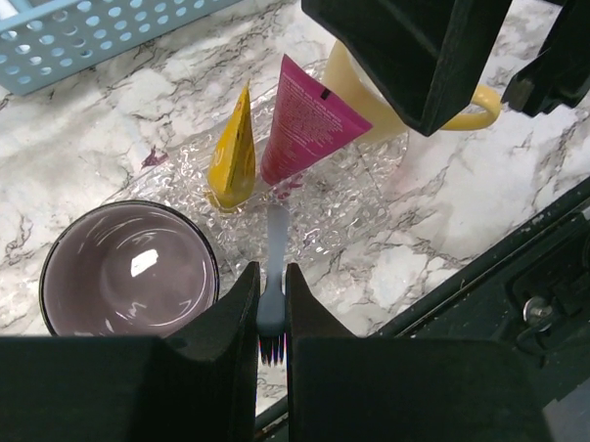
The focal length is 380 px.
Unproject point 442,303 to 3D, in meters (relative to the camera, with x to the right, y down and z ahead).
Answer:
(0.127, 0.071, 0.329)

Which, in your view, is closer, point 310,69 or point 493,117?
point 493,117

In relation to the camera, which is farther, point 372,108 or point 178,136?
point 178,136

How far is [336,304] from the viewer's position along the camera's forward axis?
30.9 centimetres

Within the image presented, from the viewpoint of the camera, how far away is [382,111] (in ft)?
0.73

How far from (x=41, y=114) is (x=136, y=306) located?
0.16 metres

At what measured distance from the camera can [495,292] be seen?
1.111ft

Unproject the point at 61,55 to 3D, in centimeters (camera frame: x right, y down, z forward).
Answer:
(-15.5, -11.0, 25.0)

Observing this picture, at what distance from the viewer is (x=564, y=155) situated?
1.192ft

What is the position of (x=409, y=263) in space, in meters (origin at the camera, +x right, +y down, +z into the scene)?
(0.097, 0.036, 0.324)

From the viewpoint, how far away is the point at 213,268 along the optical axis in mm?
204

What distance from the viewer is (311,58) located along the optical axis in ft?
1.05

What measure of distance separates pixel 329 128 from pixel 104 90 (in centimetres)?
20.5

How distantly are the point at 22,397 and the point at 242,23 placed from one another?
0.33 m

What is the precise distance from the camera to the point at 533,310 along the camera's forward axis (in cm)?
33.5

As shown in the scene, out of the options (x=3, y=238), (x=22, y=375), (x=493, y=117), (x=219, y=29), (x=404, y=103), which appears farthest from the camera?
(x=219, y=29)

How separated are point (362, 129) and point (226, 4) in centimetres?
21.3

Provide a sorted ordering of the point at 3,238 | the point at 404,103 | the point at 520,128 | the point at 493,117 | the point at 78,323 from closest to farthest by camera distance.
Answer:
the point at 404,103 < the point at 78,323 < the point at 493,117 < the point at 3,238 < the point at 520,128

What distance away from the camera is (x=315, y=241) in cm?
30.9

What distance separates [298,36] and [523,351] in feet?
1.10

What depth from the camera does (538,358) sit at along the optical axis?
337 mm

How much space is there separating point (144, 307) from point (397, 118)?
211 mm

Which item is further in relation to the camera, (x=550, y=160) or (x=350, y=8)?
(x=550, y=160)
